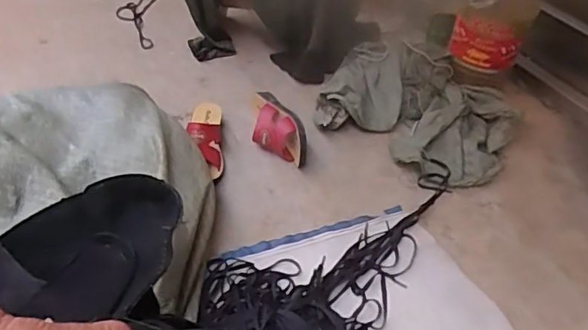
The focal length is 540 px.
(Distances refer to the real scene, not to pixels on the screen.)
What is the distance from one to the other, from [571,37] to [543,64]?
9.1 cm

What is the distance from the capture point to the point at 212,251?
37.32 inches

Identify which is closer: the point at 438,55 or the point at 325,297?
the point at 325,297

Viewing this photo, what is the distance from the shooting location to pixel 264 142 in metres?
1.104

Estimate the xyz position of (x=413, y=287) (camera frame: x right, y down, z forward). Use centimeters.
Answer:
(19.7, 20.2, 92.0)

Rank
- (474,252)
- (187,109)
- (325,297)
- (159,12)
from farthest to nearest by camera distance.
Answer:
(159,12)
(187,109)
(474,252)
(325,297)

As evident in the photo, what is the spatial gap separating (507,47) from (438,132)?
0.270 meters

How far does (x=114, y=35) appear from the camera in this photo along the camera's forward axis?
141.7cm

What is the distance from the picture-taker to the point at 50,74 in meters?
1.353

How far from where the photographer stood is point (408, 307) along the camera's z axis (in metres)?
0.890

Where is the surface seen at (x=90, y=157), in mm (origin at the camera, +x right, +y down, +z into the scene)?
(-342, -13, 882)

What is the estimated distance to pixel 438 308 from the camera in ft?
2.910

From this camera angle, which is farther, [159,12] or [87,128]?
[159,12]

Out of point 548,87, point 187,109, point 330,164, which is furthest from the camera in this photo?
point 548,87

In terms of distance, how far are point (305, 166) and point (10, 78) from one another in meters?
0.747

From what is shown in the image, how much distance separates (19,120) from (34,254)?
18.57 inches

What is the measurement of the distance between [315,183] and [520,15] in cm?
57.6

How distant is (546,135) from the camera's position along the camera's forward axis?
1250mm

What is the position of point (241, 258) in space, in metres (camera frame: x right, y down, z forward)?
(-0.092, 0.161, 0.936)

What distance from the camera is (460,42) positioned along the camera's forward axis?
4.157ft

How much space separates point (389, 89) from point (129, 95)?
1.904 feet

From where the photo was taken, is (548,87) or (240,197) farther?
(548,87)

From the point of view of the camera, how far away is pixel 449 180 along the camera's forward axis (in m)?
1.104
